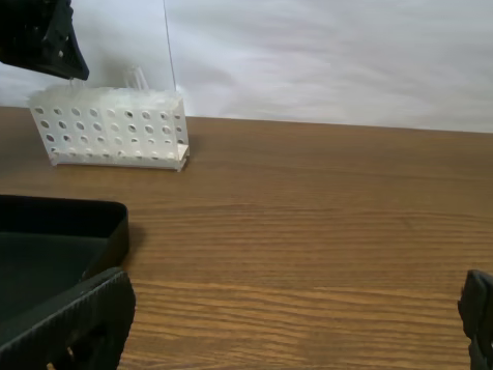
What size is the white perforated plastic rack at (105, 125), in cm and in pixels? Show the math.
True size ≈ 18.7 cm
Opposite edges: (36, 123), (185, 131)
Size in the image = √((185 - 36)² + (131 - 123)²) = 149 px
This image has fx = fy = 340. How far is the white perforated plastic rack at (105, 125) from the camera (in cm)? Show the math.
Distance from the camera = focal length · true size / size in the image = 340 · 18.7 / 149 = 42.7 cm
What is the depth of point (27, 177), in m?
0.431
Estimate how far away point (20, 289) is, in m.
0.288
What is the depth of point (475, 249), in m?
0.366
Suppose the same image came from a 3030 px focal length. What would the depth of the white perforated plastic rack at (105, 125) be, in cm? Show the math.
Distance from the camera = focal length · true size / size in the image = 3030 · 18.7 / 149 = 380.3 cm
